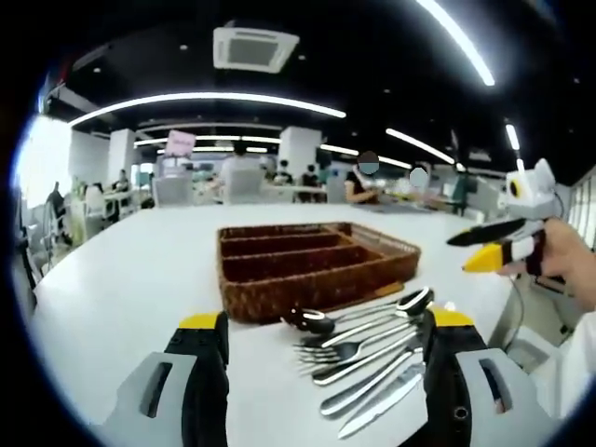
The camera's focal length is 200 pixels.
Give me the range from the camera to the brown wicker tray at column 312, row 265. No need to be exact.
0.3 m.
Say the depth of the point at column 280, row 119. No need to be exact.
3.8 m.
Nearer to camera: the point at column 246, row 271, or the point at column 278, row 82?
The point at column 246, row 271.
need distance the point at column 234, row 177 to the brown wicker tray at column 312, row 265
No need to be exact.
1.7 m.
The point at column 395, row 240 further away than the point at column 234, row 177?
Nope.
Give me the depth of the point at column 171, row 194. No need to be exact.
1.6 m.
What's the distance from my viewpoint to the point at column 289, row 135? No need to be exact.
3.8 m.
What distance is there between the point at column 171, row 194 and the point at column 289, row 135? No need to be exact.
2.9 m.
